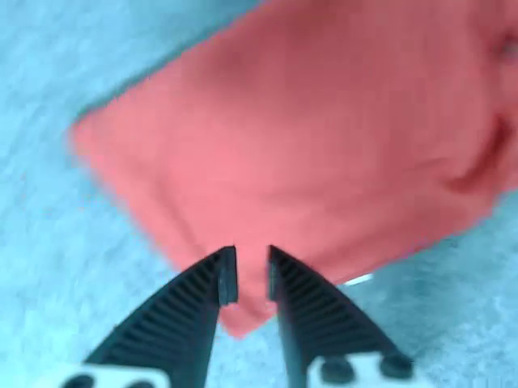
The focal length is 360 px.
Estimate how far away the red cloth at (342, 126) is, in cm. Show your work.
True span: about 20.0 cm
Edges: (140, 223), (502, 50)
Span in pixels = sqrt((502 - 140)^2 + (223 - 50)^2) = 401 px
Distance = focal length * true span / span in pixels = 360 * 20.0 / 401 = 18.0 cm
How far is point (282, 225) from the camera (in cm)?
20.4
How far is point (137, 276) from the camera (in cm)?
21.5
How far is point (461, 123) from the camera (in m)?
0.183
